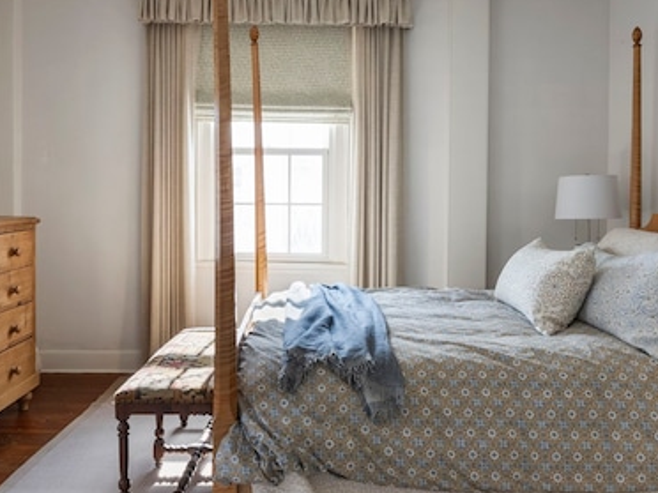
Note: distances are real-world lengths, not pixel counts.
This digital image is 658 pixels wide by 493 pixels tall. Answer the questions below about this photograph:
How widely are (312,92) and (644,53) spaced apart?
205 centimetres

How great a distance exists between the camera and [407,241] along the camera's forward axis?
4.14 metres

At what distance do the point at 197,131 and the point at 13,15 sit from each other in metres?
1.41

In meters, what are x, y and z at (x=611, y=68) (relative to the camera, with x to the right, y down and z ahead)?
(1.87, -1.18, 4.02)

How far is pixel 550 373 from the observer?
197cm

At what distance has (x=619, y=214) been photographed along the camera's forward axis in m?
3.41

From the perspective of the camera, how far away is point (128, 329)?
418cm

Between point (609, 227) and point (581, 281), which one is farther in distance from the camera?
point (609, 227)

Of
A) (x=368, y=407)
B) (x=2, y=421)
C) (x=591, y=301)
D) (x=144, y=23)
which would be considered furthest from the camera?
(x=144, y=23)

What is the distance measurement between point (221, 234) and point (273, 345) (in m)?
0.50

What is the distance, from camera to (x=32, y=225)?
11.2 ft

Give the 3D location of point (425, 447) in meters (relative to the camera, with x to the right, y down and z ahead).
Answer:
(0.29, 0.60, 1.91)

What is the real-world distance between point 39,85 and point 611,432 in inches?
151

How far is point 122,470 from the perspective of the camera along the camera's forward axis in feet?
7.62

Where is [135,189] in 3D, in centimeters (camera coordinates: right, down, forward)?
(-129, -38, 410)

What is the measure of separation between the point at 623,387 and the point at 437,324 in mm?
729

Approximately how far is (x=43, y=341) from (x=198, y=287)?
1.10m

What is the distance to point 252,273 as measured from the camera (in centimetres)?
419

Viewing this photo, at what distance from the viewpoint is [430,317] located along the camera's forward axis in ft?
8.65

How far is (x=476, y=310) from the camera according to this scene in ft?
9.08

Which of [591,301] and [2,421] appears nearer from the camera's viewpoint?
[591,301]

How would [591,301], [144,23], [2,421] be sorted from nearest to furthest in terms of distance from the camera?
[591,301] < [2,421] < [144,23]

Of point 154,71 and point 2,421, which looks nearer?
point 2,421
